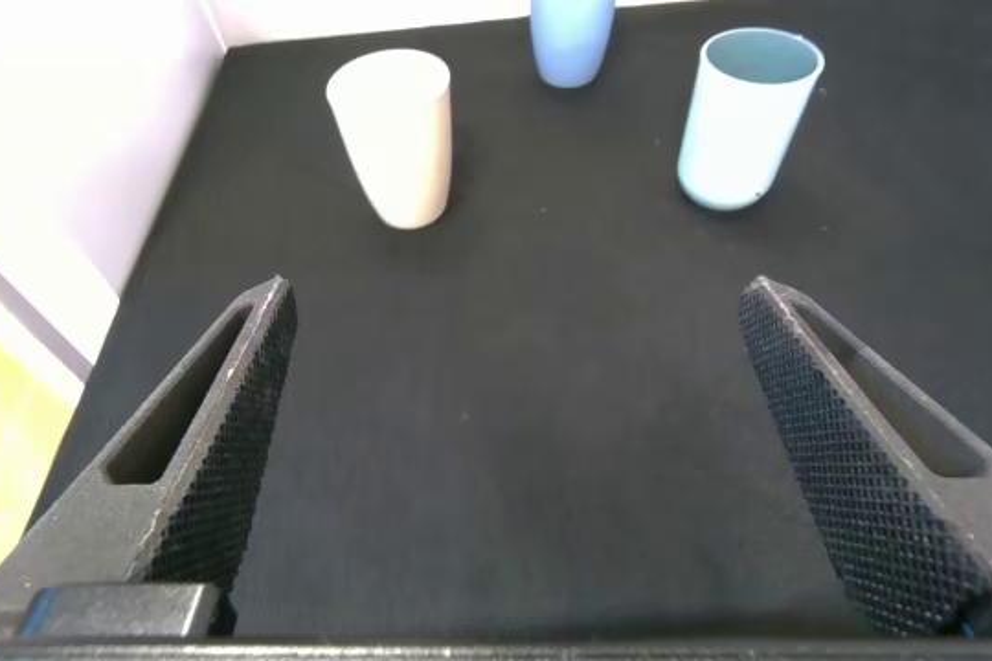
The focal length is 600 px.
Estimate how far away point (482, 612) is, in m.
0.27
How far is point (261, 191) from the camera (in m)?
0.49
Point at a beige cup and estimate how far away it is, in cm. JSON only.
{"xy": [392, 136], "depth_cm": 36.8}
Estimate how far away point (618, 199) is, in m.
0.44
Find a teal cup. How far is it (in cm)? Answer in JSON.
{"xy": [744, 116], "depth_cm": 36.4}
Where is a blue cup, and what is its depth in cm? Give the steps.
Position in the image: (570, 39)
Edge pixels: (533, 44), (607, 44)
Size in pixels = 607 - 533 = 74 px
True size ≈ 6.3 cm
Distance from the camera = focal length × true size / size in pixels = 600 × 6.3 / 74 = 51.1 cm
